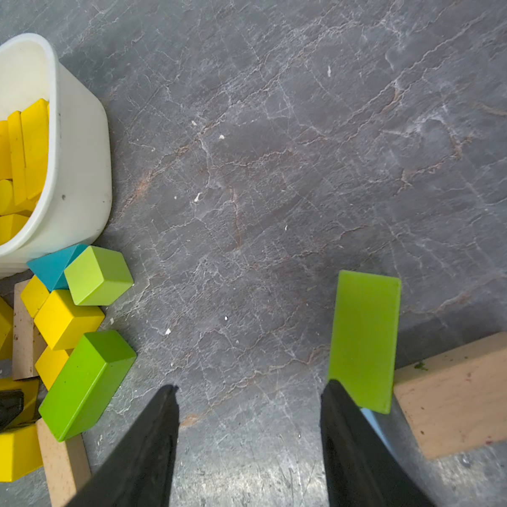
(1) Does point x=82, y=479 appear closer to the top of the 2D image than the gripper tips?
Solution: No.
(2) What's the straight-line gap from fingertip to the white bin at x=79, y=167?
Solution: 19.3 cm.
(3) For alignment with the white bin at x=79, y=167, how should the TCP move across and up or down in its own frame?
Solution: Left 12.2 cm, up 4.3 cm.
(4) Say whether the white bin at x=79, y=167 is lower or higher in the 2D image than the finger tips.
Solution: Higher.
